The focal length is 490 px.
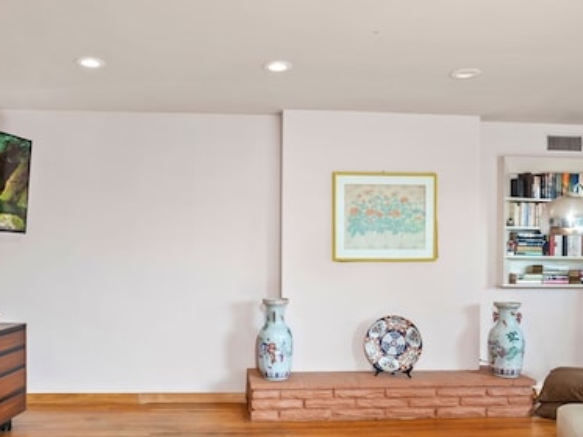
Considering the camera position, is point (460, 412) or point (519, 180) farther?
point (519, 180)

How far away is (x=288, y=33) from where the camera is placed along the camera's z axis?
2.86 m

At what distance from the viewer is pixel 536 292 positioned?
4723 mm

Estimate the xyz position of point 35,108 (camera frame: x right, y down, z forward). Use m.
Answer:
(-2.18, -0.92, 4.16)

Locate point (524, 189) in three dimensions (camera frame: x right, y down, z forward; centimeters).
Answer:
(211, -24, 473)

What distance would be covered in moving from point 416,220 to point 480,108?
3.45 feet

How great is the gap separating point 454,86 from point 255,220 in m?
1.88

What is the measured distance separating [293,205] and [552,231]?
201 cm

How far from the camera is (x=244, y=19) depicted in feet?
8.78

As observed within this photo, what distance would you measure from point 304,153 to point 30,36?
2.26m

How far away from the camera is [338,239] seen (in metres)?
4.32

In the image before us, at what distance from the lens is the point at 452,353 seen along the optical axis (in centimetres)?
438

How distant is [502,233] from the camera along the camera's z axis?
4712 millimetres

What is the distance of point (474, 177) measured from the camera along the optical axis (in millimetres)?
4556

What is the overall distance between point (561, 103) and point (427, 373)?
96.9 inches

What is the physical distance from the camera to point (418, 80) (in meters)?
3.65

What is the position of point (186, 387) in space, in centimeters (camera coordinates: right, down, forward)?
(-92, 150, 417)

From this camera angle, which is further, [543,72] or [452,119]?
[452,119]

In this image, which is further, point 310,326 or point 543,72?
point 310,326

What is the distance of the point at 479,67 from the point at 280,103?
1.49m

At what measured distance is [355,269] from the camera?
14.2ft
